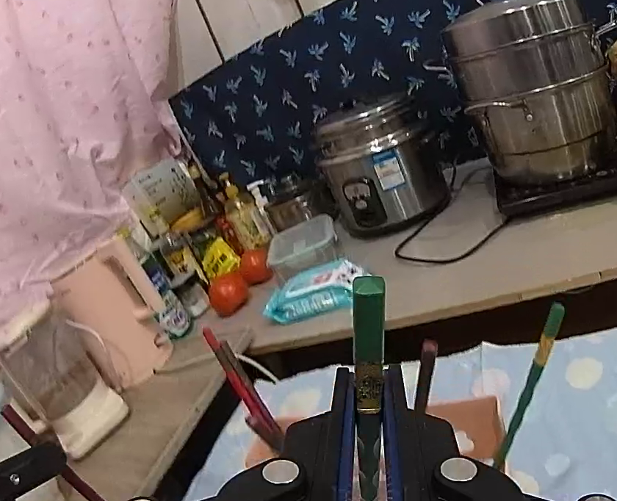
Which one is farther, camera-wise: the steel steamer pot at x=537, y=100 or the rice cooker at x=379, y=173?
a) the steel steamer pot
b) the rice cooker
b
What's the spatial distance between the rice cooker at x=379, y=173 and the basket at x=478, y=416?
a) 389 millimeters
b) 651 millimeters
b
What's farther from the viewpoint: the basket at x=478, y=416 or the counter at x=588, y=247?
a) the counter
b) the basket
a
Is the spot at pixel x=593, y=398 nearer to the point the photo was taken from than the green chopstick at x=368, y=324?
a) Yes
b) No
b
Depth-wise, which is further back, the spot at pixel x=447, y=195 or the spot at pixel x=249, y=222?
a) the spot at pixel x=249, y=222
b) the spot at pixel x=447, y=195
a
From the camera, how far is the spot at pixel x=411, y=355?
a) 1367 millimeters
b) 694 millimeters
c) 352 millimeters
b
Less than 2100 millimeters between the lens and the spot at pixel x=8, y=56?
a) Yes
b) No
a
